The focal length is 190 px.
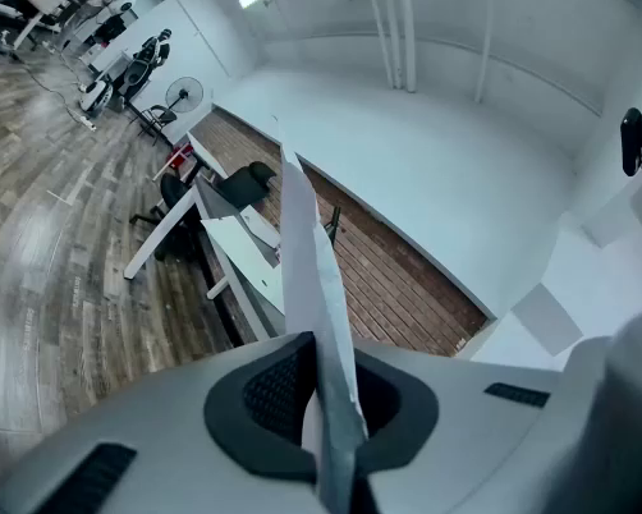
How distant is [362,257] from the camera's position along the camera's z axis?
1.303 m

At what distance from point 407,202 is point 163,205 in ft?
6.951

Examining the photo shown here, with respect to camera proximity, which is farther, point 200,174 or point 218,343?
point 200,174

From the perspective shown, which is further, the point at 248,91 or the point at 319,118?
the point at 248,91

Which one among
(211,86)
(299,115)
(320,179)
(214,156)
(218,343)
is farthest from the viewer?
(211,86)

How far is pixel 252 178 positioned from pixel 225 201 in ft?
2.378

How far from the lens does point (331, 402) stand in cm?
8.8

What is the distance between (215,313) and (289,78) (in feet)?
10.984

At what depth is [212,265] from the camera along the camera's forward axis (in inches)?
63.40

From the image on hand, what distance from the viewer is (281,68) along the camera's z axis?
99.10 inches

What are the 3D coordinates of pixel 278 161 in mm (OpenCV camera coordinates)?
(-442, -999, 1848)

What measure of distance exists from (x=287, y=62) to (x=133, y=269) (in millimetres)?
4186

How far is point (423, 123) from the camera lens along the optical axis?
1.347 metres

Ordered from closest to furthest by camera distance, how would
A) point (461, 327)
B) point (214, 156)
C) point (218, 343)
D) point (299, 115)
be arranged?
point (461, 327) < point (218, 343) < point (299, 115) < point (214, 156)

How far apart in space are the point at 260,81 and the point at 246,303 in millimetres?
3937

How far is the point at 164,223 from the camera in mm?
836

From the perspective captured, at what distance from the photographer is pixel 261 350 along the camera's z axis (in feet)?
0.278

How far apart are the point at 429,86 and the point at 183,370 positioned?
261.0 centimetres

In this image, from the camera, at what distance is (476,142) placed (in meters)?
1.160

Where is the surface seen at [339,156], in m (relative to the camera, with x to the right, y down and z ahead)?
(0.161, -0.823, 1.466)

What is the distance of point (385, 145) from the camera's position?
137.9 centimetres

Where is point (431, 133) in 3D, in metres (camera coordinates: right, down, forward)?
(0.924, -0.987, 1.295)

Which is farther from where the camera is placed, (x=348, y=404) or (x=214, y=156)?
(x=214, y=156)
